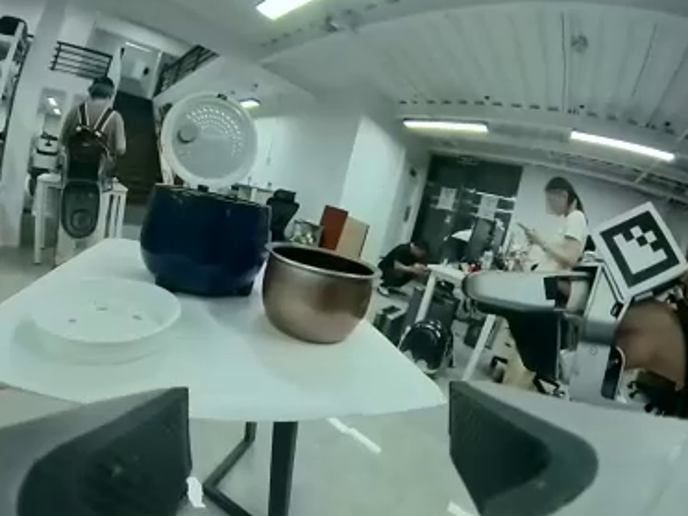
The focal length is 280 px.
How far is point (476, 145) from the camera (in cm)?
432.0
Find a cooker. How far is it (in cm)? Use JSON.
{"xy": [204, 239], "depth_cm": 50.0}
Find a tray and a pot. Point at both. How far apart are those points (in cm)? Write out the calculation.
Tray: at (106, 315), depth ≈ 36.5 cm
Pot: at (319, 293), depth ≈ 44.1 cm
Gap across the image ≈ 33.0 cm
Depth gap = 44.1 - 36.5 = 7.6 cm
Distance = √(gap across the image² + depth gap²) = √(33.0² + 7.6²) = 33.9 cm
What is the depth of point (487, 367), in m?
2.136
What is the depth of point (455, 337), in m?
2.722
